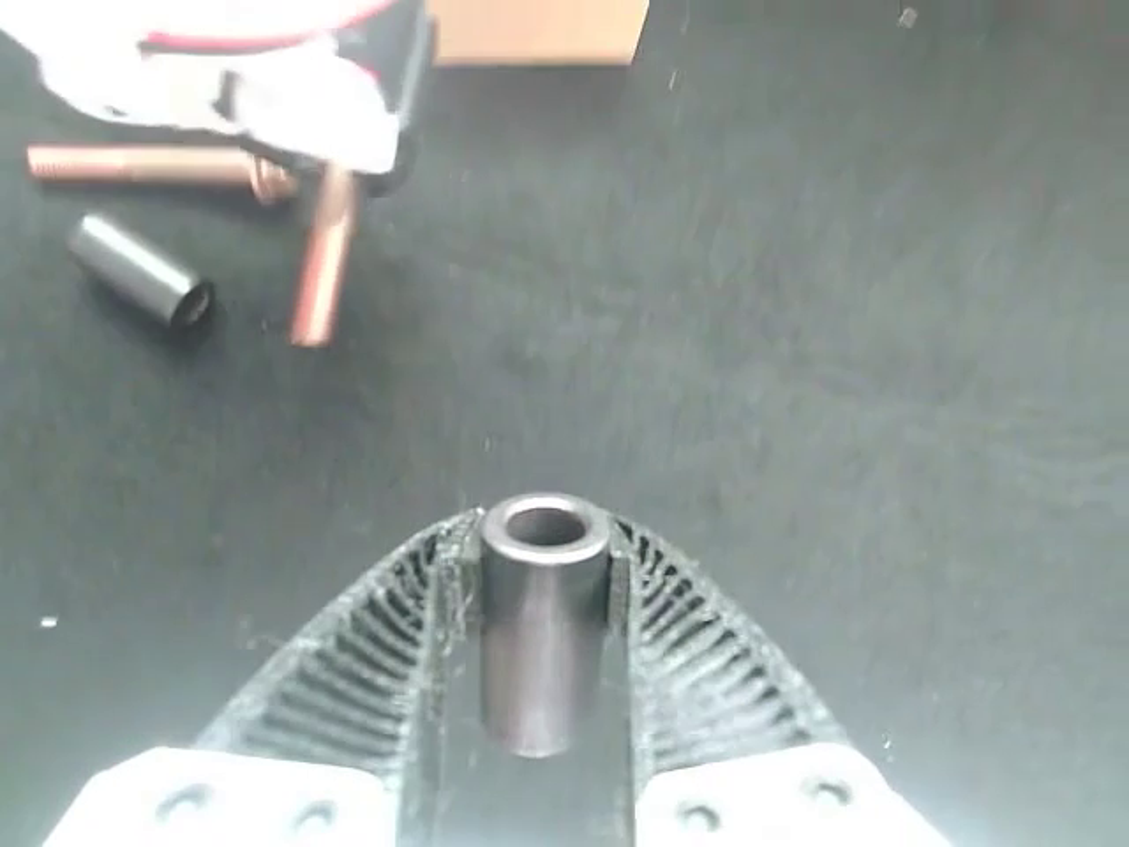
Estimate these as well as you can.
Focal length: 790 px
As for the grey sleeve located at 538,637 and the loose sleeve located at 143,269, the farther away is the loose sleeve.
